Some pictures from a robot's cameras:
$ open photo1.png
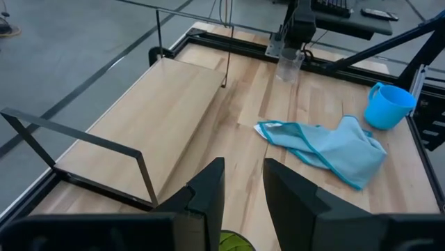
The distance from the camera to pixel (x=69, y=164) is 41.4 centimetres.
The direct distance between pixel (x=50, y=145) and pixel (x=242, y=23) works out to 257.6 centimetres.
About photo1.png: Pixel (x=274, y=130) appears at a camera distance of 56.7 centimetres.
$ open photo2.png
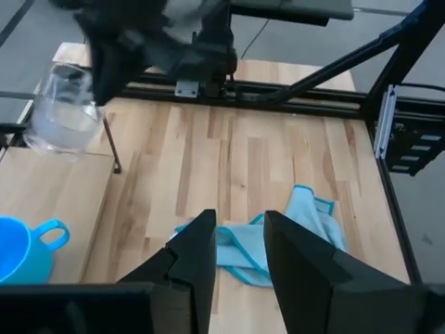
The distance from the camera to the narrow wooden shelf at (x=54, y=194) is 50.8 centimetres.
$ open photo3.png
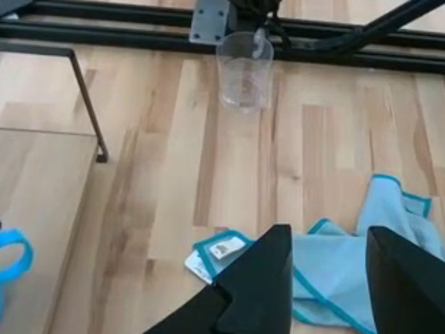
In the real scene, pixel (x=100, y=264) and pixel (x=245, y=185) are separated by 20.2 centimetres, point to point.
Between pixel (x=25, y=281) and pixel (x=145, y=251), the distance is 13.0 centimetres.
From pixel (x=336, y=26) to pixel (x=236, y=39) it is 21.4 centimetres.
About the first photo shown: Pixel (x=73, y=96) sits 199.7 centimetres from the camera.
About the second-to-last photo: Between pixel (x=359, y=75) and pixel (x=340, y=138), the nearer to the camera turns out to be pixel (x=340, y=138).
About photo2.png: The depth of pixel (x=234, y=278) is 50.7 centimetres.
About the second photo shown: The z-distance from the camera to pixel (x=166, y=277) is 6.0 centimetres.
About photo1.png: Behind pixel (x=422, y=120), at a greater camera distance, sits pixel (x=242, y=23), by 227.7 centimetres.
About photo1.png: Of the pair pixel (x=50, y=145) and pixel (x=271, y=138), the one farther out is pixel (x=50, y=145).
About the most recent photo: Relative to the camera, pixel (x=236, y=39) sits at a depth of 68.9 centimetres.
